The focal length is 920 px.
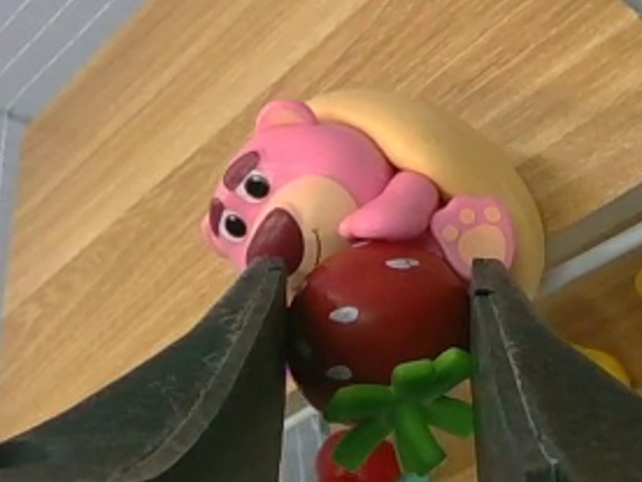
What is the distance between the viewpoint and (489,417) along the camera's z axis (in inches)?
3.84

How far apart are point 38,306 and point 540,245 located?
23.3cm

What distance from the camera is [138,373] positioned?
0.10 m

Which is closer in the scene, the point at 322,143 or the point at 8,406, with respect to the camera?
the point at 322,143

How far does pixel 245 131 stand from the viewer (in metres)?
0.27

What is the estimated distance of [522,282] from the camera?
0.15 meters

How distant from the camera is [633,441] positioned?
0.247ft

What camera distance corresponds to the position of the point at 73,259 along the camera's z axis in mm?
336

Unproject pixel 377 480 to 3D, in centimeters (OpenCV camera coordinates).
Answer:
(2.4, 9.5, 37.4)

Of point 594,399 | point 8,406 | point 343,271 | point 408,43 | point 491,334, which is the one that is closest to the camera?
point 594,399

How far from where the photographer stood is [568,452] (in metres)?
0.07

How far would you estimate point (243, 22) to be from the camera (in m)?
0.29

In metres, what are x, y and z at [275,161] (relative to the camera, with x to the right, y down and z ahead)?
(-0.007, -0.014, 0.156)

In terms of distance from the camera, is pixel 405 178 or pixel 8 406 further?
pixel 8 406

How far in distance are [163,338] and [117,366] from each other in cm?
2.4

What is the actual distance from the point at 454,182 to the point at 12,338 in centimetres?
24.7

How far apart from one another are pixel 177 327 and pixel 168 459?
7.72 inches

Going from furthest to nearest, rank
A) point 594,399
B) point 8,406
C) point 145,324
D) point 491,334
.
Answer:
point 8,406 > point 145,324 > point 491,334 > point 594,399

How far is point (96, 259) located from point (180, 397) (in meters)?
0.24

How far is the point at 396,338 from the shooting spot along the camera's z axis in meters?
0.13

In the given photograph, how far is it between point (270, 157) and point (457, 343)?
0.05 m

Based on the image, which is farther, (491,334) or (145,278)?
(145,278)

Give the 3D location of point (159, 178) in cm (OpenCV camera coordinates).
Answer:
(-5.2, -2.1, 30.4)
